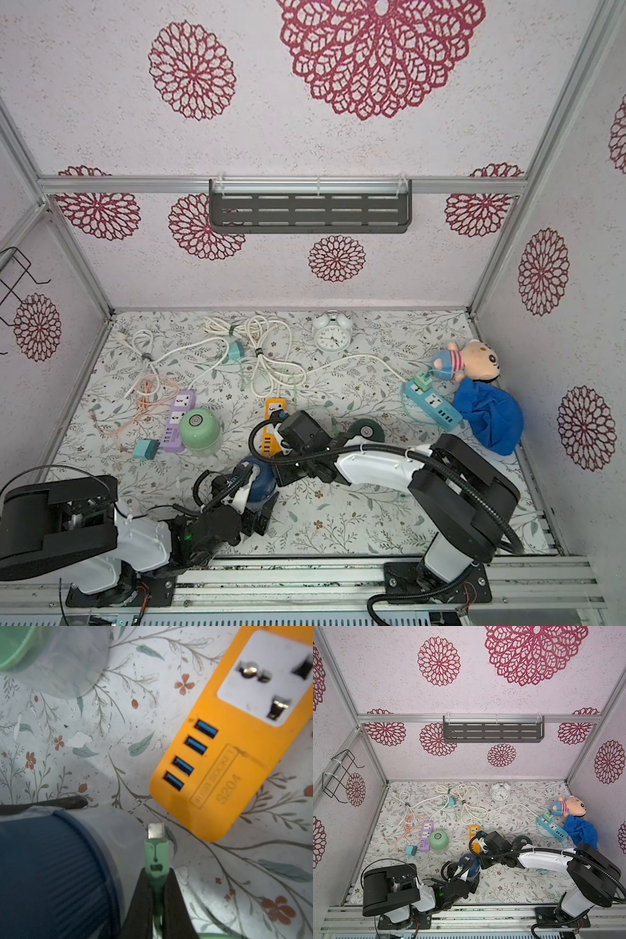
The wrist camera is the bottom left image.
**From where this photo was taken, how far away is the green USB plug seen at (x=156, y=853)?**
About 76mm.

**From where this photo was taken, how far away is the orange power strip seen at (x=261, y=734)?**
About 81mm.

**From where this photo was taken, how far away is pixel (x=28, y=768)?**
About 196mm.

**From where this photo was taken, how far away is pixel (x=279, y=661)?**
About 79mm.

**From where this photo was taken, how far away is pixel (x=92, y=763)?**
About 160mm.

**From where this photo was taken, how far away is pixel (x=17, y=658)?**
About 109mm.

